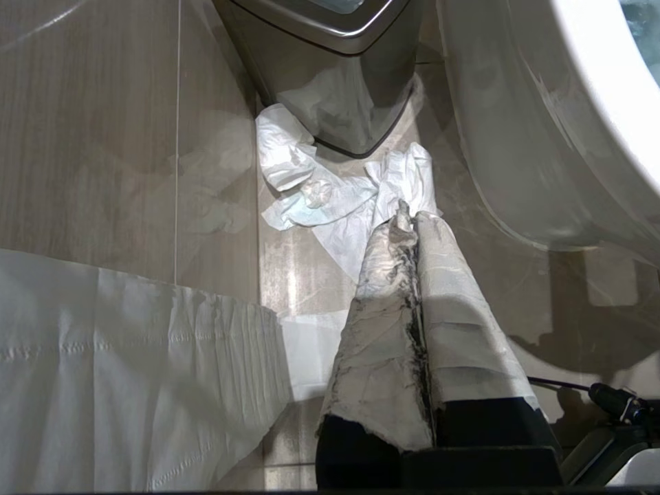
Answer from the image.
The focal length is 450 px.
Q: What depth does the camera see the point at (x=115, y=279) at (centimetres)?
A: Approx. 30.0 cm.
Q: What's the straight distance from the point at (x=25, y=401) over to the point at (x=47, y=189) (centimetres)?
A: Approx. 10.6 cm.
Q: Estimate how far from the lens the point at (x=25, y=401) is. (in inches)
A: Approx. 8.7 in.
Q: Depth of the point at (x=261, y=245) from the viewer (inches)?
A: Approx. 26.0 in.
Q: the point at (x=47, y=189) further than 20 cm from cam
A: Yes.
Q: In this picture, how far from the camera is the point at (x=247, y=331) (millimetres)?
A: Approx. 501 mm.
